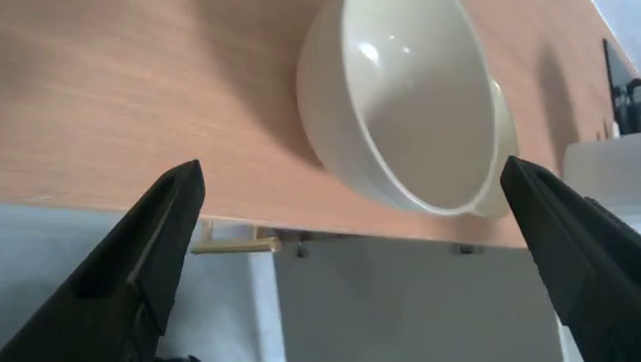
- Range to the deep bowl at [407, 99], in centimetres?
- About 28.1 centimetres
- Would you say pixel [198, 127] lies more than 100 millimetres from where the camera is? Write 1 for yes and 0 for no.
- 1
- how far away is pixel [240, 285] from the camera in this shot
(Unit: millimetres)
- About 1018 millimetres
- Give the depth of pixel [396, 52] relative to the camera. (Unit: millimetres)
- About 275 millimetres
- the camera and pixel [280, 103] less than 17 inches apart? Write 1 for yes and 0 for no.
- 1
